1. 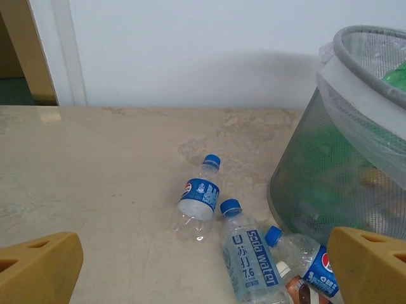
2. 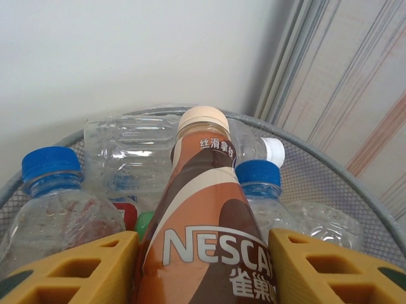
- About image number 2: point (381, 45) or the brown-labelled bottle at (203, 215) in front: the brown-labelled bottle at (203, 215)
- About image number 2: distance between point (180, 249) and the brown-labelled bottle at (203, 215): 1.3 cm
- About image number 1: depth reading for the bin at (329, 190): 31.4 cm
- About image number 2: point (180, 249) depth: 7.3 cm
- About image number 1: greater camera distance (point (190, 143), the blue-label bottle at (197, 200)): point (190, 143)
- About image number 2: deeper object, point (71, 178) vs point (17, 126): point (17, 126)
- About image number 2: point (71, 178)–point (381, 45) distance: 53.1 cm
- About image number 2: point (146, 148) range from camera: 16.4 cm
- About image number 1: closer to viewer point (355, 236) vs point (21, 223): point (355, 236)
